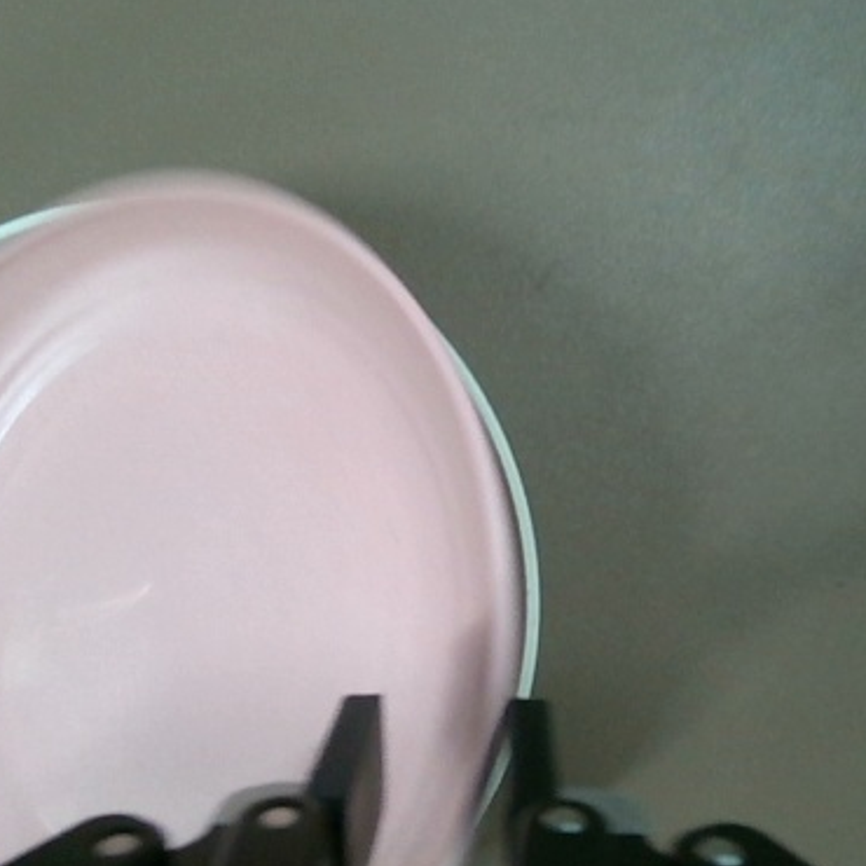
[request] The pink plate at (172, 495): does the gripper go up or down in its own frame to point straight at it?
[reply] up
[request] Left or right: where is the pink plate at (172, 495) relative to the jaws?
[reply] left
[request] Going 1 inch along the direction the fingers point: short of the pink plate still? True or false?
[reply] true
